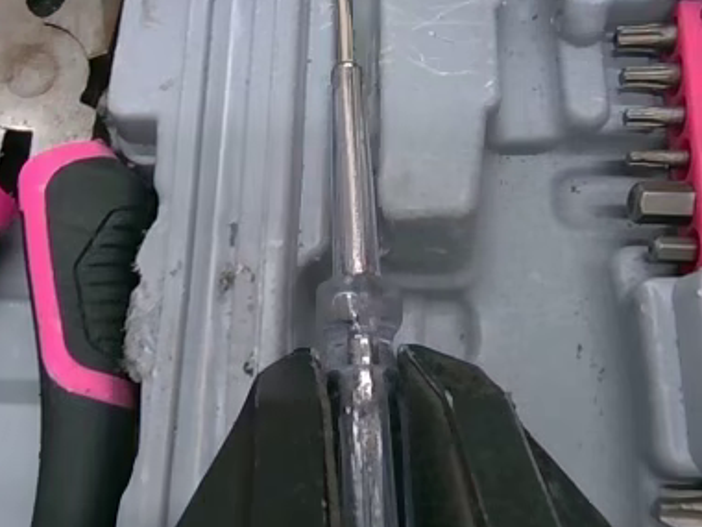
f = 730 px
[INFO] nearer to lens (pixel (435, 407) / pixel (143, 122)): pixel (435, 407)
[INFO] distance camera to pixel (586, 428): 11.2 centimeters
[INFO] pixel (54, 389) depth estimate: 10.2 centimeters
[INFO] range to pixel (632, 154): 11.8 centimeters
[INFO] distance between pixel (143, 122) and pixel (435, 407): 7.2 centimeters
